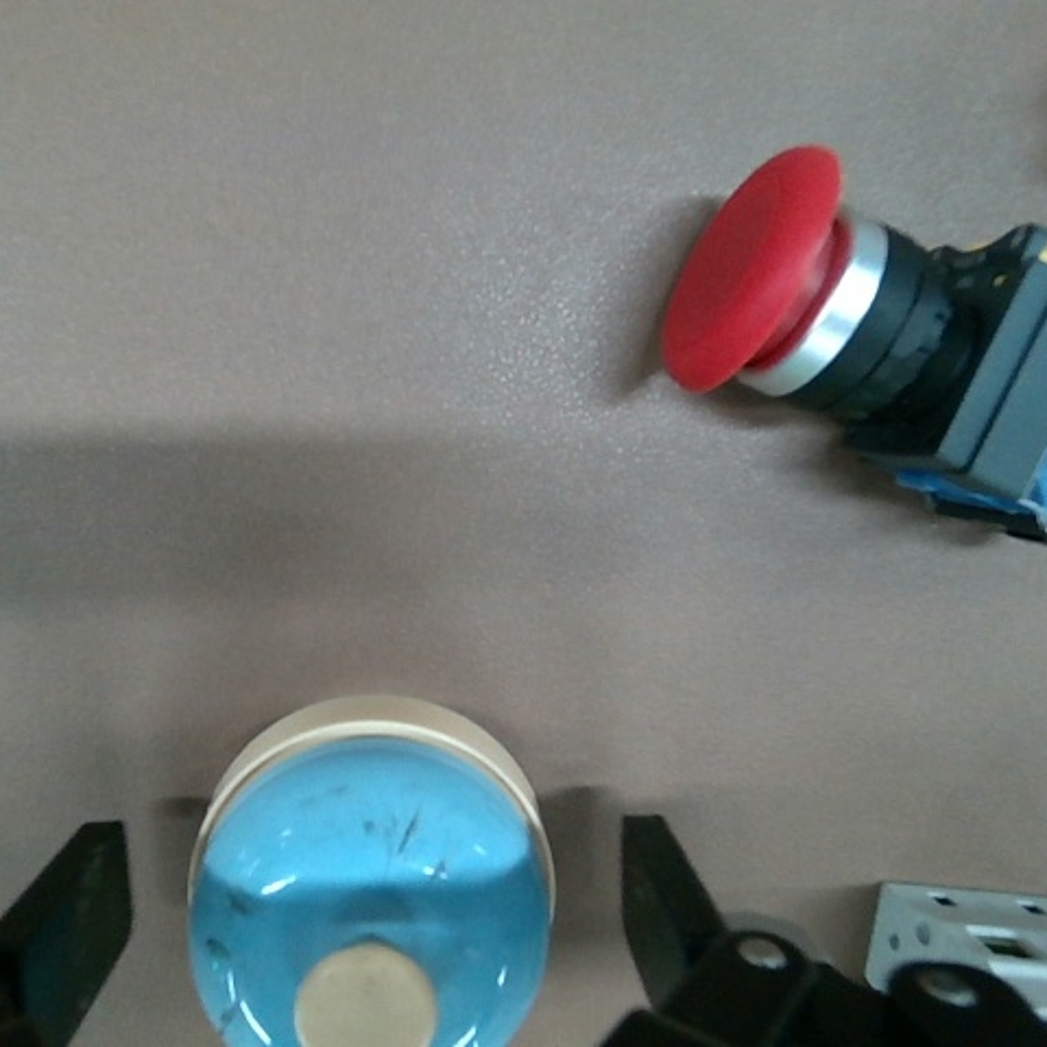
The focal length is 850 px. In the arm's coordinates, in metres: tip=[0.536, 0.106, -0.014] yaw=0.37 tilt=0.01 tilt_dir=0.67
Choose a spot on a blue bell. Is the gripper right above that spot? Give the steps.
Blue bell: pixel (376, 869)
Going straight down, the gripper lands at: (374, 834)
Offset right in the picture: about 0.002 m
Offset up in the picture: about 0.014 m (measured parallel to the ground, though from here the point appears below the landing spot)
Picture right, in the arm's axes = (cos(yaw), sin(yaw)) = (cos(0.37), sin(0.37)) = (0.932, 0.362)
Picture up, in the arm's axes = (-sin(yaw), cos(yaw)) = (-0.362, 0.932)
Move = offset right * picture right + offset up * picture up = 0.002 * (0.932, 0.362) + 0.014 * (-0.362, 0.932) = (-0.003, 0.014) m
Target = tip + move = (0.536, 0.106) + (-0.003, 0.014) = (0.533, 0.120) m
Distance to move = sqrt((-0.003)^2 + 0.014^2) = 0.014 m
Lined up (within 0.02 m)? 0.014 < 0.02, so yes
